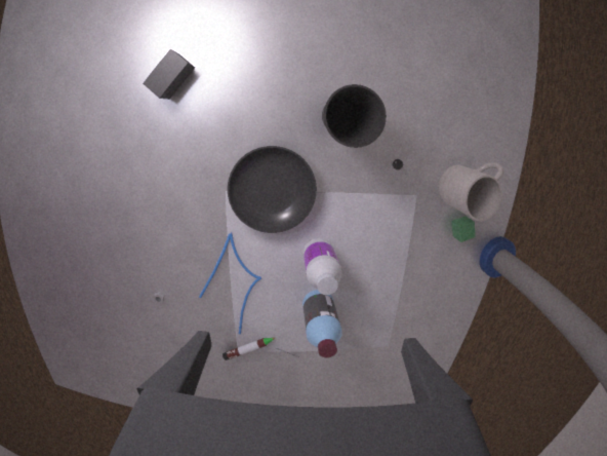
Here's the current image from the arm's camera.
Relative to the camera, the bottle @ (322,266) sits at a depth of four hundred fifty-five millimetres.
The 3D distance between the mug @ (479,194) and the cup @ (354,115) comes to two hundred seventy millimetres.
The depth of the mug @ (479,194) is five hundred millimetres.
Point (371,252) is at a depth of five hundred fifty-four millimetres.
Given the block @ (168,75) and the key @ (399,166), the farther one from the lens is the key.
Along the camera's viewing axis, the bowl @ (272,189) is four hundred ninety-eight millimetres out.
